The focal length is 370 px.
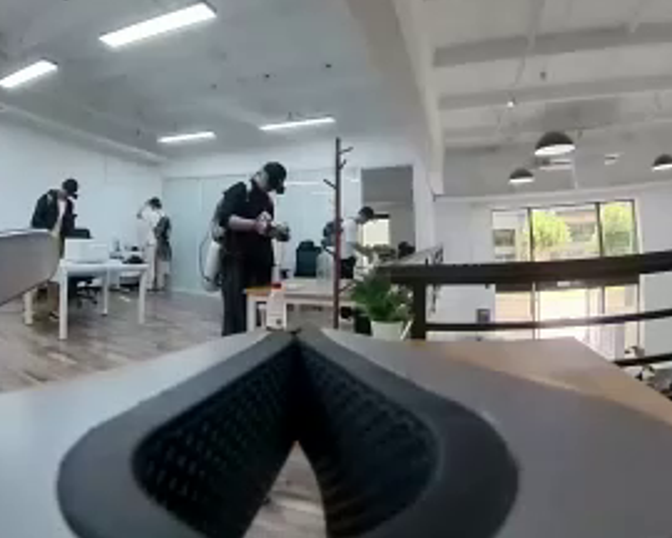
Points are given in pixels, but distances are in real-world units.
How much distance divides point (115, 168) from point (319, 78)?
14.108ft

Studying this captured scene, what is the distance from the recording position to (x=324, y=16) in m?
3.815

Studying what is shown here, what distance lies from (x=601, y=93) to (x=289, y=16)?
5240 mm

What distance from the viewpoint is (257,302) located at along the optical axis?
2798 millimetres

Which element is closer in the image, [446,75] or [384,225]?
[446,75]

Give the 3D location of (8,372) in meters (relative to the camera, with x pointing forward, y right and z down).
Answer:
(2.461, -2.513, 1.006)

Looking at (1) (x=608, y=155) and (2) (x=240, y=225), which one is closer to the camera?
(2) (x=240, y=225)

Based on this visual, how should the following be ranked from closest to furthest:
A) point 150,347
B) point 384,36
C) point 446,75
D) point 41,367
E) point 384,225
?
point 384,36 → point 41,367 → point 150,347 → point 446,75 → point 384,225

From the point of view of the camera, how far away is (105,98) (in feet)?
17.833

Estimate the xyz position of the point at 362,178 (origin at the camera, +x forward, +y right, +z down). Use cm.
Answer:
(661.7, 48.8, -159.8)

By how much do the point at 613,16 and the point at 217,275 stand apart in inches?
223.50

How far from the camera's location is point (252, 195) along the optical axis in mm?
2993

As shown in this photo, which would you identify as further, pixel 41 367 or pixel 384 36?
pixel 41 367

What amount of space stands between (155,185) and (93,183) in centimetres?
141.5

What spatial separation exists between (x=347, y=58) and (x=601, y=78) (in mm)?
4347

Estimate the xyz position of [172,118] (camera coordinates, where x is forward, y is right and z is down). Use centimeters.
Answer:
(661.0, -327.0, -288.0)

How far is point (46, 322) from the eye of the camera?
3973 millimetres

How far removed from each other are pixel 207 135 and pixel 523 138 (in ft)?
19.974

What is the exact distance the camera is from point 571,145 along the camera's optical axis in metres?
4.257

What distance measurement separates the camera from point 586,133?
6254 mm

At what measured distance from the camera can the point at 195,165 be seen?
22.076 feet

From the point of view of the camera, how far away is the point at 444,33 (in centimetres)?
430.2

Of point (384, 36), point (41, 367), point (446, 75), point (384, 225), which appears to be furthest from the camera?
point (384, 225)
